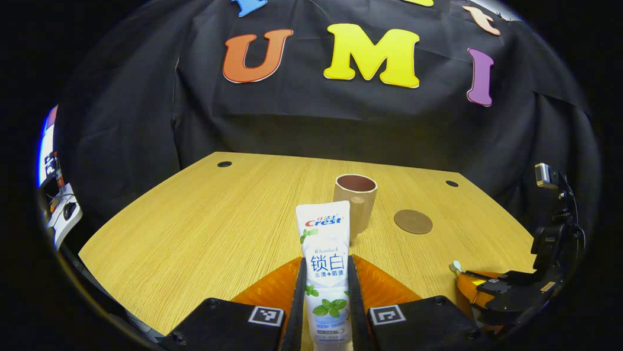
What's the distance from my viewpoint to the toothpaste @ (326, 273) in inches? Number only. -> 4.6
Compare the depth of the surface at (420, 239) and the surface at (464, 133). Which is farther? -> surface at (464, 133)
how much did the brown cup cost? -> can't tell the cup's price from the photo.
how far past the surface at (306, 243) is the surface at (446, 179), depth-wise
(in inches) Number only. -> 16.7
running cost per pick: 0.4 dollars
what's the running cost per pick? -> 0.4 dollars
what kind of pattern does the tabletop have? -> a light wood grain
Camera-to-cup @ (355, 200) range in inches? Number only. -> 10.0
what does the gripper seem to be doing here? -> holding a tube, maybe to put it in the cup
